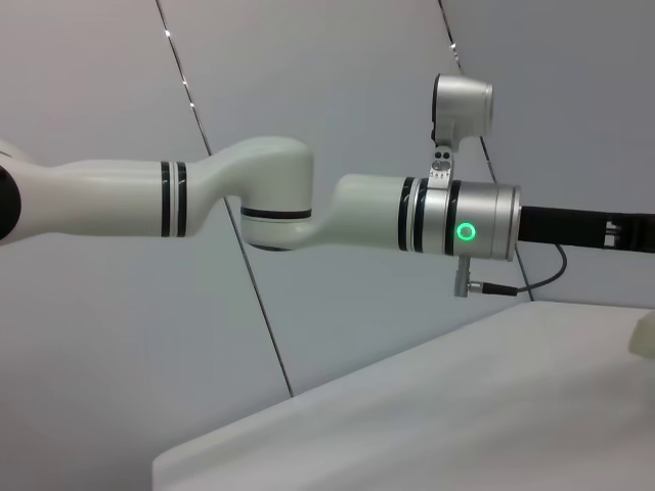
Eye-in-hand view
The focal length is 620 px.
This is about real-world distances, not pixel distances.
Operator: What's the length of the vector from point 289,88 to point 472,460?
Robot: The segment joining point 289,88 and point 472,460 has a length of 58 centimeters.
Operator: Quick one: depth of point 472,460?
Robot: From where the picture was taken, point 472,460 is about 51 centimeters away.
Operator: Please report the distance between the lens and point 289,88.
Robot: From the viewpoint of this photo, point 289,88 is 88 centimeters away.
